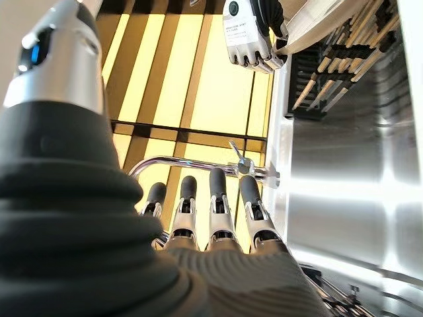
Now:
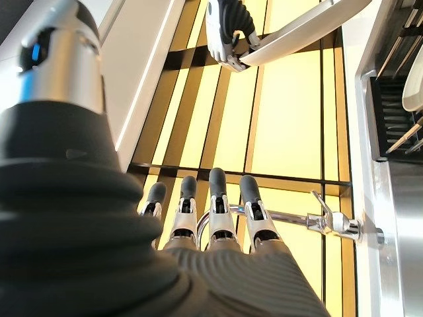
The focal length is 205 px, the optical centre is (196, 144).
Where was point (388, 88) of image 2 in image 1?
[306, 52]
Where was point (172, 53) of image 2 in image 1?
out of view
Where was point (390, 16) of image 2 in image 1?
out of view
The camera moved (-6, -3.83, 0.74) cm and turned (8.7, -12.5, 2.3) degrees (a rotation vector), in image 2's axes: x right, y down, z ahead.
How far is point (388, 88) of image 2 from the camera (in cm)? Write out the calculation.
Same point in image 1: (306, 52)
Lens distortion: too large to triangulate
Depth ~ 49.2 cm
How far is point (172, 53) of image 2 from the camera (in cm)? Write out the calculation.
Same point in image 1: out of view, so can't triangulate
Depth ~ 104.5 cm
